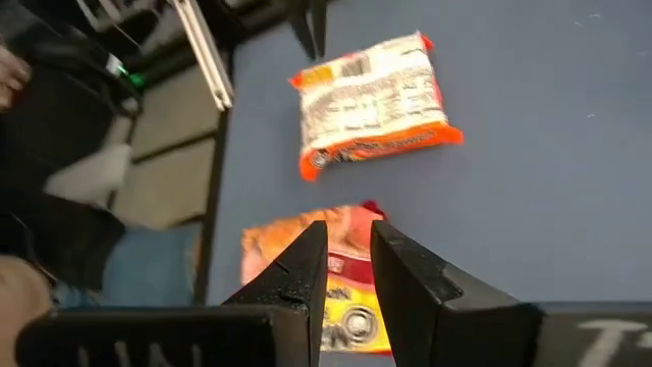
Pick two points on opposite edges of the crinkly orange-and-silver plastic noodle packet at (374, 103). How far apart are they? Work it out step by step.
Actual span ≈ 11.5 cm
Edges: (301, 122), (438, 88)
Apparent span = sqrt((438 - 301)^2 + (122 - 88)^2) = 141 px
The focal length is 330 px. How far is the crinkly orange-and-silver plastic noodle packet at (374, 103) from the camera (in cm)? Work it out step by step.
Distance from the camera = focal length * actual span / apparent span = 330 * 11.5 / 141 = 26.9 cm
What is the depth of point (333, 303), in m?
0.211
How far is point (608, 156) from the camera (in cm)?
20.6
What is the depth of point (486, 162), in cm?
23.9
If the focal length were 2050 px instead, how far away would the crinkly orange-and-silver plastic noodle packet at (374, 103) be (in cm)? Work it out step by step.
Distance from the camera = focal length * actual span / apparent span = 2050 * 11.5 / 141 = 167.2 cm
